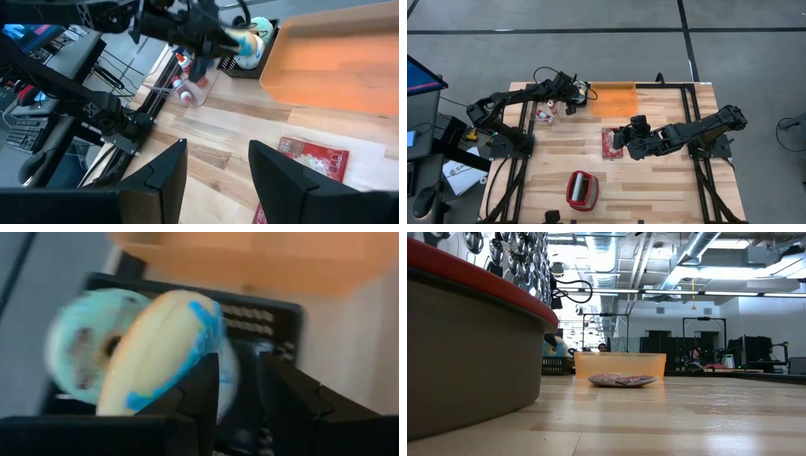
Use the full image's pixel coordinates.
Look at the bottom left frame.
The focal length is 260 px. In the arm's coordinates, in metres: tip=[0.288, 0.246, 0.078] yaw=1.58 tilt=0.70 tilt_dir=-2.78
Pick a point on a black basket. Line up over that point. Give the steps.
Black basket: at (273, 324)
Spot straight below the gripper: (265, 376)
Gap right in the image ≈ 0.011 m
Gap up in the image ≈ 0.028 m
Image right, in the arm's axes = (cos(yaw), sin(yaw)) = (cos(1.58), sin(1.58)) = (-0.009, 1.000)
Image up, in the arm's axes = (-sin(yaw), cos(yaw)) = (-1.000, -0.009)
Move = gap right × image right + gap up × image up = 0.011 × (-0.009, 1.000) + 0.028 × (-1.000, -0.009) = (-0.028, 0.011) m
Goal = tip + move = (0.288, 0.246) + (-0.028, 0.011) = (0.260, 0.257) m
Length of the move = √((-0.028)² + 0.011²) = 0.030 m
Lined up already (within 0.02 m)? 0.030 ≥ 0.02, so no
